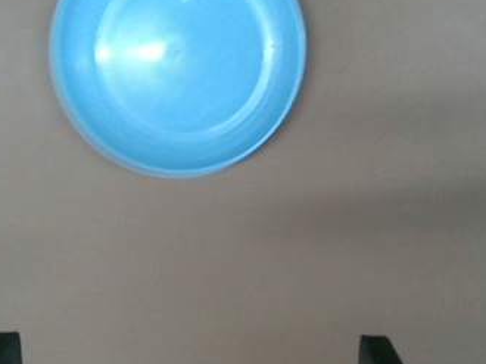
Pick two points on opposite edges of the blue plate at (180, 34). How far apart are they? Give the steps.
True size ≈ 20.1 cm
Opposite edges: (50, 47), (305, 47)
Size in pixels = 305 - 50 = 255 px
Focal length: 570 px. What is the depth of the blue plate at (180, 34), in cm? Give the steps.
Distance = focal length * true size / size in pixels = 570 * 20.1 / 255 = 44.9 cm
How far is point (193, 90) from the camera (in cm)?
47.3
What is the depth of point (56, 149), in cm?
48.8
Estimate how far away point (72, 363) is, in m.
0.51
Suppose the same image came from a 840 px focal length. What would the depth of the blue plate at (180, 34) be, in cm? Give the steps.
Distance = focal length * true size / size in pixels = 840 * 20.1 / 255 = 66.2 cm
